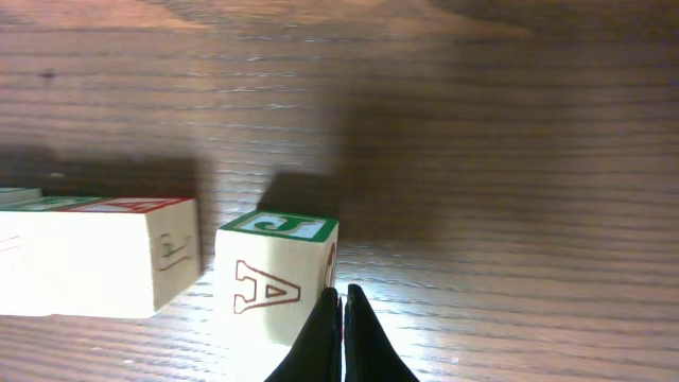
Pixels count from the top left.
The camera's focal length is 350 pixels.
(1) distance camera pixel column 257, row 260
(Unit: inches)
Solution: Approximately 3.7in.
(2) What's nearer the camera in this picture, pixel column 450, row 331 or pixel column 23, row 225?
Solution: Pixel column 23, row 225, I think.
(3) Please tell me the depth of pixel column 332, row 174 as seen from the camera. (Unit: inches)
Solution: The camera is 4.6in from pixel column 332, row 174.
